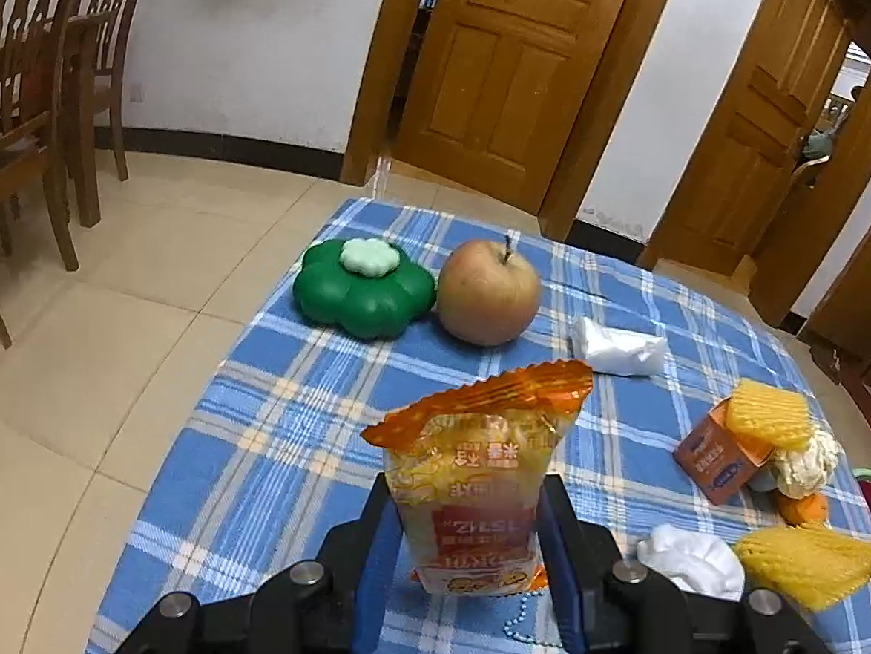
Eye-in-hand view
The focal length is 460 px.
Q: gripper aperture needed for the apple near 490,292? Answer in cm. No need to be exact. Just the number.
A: 7
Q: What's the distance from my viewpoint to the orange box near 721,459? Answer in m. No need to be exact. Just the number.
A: 0.25
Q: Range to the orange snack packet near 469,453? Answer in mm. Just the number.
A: 100
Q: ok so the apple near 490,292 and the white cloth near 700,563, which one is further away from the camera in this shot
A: apple
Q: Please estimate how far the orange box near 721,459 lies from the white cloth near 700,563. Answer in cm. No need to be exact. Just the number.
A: 9
